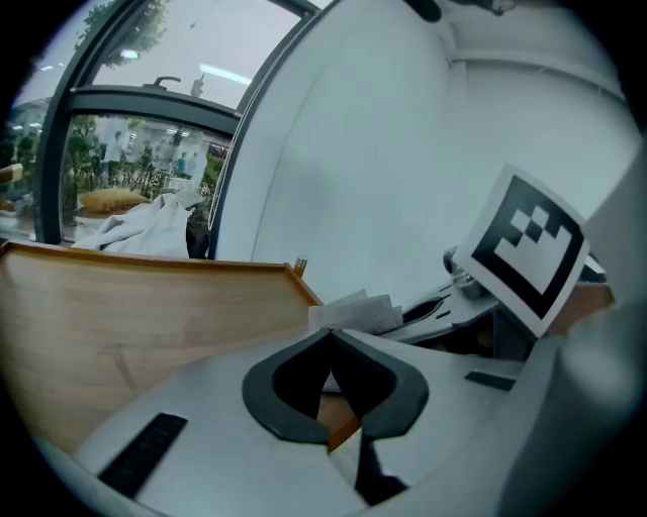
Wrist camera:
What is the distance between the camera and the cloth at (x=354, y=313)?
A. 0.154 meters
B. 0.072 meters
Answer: A. 0.154 meters
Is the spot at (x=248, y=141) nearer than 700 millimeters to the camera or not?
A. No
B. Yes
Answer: B. Yes
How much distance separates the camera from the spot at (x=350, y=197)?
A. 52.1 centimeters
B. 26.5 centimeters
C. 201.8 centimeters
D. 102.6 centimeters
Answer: B. 26.5 centimeters
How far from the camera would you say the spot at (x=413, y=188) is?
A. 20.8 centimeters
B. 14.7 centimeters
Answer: A. 20.8 centimeters
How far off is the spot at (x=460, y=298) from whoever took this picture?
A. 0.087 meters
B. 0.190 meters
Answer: A. 0.087 meters
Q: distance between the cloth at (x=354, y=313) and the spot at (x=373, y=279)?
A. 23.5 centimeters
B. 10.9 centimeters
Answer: B. 10.9 centimeters
